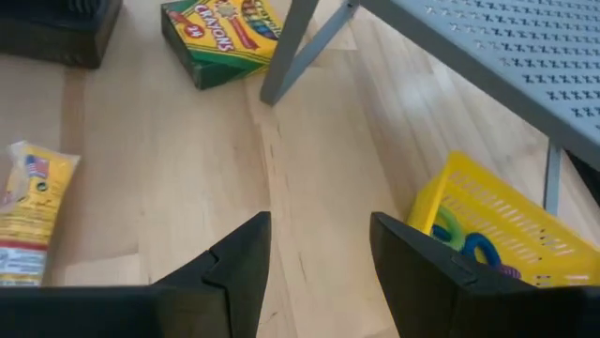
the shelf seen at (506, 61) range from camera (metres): 0.158
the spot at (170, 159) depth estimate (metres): 0.226
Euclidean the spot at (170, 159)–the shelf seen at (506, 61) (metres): 0.221
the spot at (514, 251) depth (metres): 0.271
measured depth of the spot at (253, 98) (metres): 0.271
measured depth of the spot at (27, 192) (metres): 0.165
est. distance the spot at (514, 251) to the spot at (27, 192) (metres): 0.364
